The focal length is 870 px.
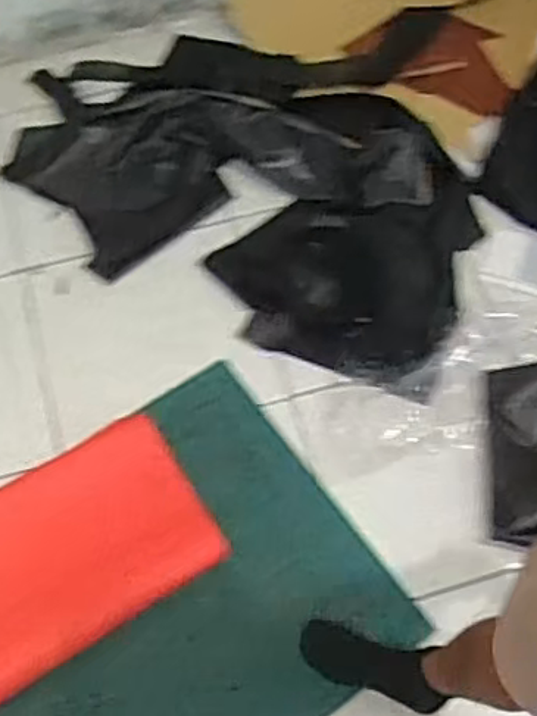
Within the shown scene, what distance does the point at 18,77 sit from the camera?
1903 mm

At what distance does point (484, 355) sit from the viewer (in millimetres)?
1487

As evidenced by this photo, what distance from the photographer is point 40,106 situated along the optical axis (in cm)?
183.5

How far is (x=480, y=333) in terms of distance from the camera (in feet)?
4.955

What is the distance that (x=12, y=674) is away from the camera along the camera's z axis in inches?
51.13

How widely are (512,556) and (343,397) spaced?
1.273ft

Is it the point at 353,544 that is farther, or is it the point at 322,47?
the point at 322,47

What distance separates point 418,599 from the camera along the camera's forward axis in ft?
4.355

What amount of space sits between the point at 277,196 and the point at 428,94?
396mm

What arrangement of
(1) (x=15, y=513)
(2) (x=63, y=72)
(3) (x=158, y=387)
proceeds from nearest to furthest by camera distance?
(1) (x=15, y=513)
(3) (x=158, y=387)
(2) (x=63, y=72)

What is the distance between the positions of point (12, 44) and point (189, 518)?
1096mm

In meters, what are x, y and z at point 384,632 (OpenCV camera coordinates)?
(0.177, 0.420, 1.288)

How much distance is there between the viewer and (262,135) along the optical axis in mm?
1745

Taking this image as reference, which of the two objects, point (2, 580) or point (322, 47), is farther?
point (322, 47)

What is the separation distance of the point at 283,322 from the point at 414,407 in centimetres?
28.2

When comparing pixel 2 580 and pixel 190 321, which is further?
pixel 190 321

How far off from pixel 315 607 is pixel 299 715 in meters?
0.160

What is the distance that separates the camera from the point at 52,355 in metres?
1.562

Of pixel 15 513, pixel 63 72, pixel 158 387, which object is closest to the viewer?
pixel 15 513

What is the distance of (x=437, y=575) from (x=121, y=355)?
0.664 m

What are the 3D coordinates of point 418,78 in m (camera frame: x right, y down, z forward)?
(0.314, -0.577, 1.846)

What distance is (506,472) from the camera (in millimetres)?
1370

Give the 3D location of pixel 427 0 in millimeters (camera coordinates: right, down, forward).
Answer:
(381, -846, 2131)
